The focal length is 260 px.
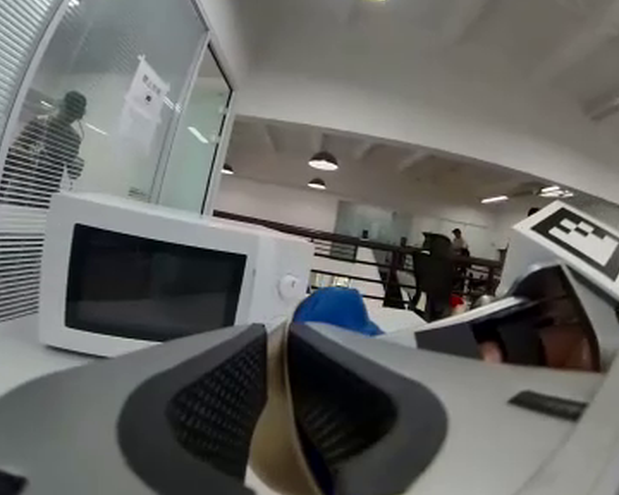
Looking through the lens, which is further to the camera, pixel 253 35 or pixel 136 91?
pixel 253 35

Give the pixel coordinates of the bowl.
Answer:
(279, 461)

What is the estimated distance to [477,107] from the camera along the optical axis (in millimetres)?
2487

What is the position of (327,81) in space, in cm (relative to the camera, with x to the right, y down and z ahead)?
(24.0, -173.4, 239.7)

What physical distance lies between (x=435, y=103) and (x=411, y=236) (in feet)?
7.360

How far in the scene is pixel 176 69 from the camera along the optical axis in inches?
47.42

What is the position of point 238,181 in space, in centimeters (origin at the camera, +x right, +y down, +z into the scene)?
(-117.8, -109.0, 408.8)

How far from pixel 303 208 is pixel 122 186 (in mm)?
3213

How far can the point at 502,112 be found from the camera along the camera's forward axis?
8.207ft

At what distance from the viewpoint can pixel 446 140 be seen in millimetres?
2526

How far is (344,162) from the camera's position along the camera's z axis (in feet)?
13.376

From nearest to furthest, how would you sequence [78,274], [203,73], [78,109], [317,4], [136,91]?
[78,274]
[78,109]
[136,91]
[203,73]
[317,4]

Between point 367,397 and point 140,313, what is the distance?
1.254ft

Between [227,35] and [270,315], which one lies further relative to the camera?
[227,35]

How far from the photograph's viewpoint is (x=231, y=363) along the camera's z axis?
3.45 inches

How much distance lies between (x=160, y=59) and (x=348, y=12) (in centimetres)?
219.7

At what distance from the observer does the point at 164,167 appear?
142.1 centimetres

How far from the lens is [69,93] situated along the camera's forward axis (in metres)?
0.592
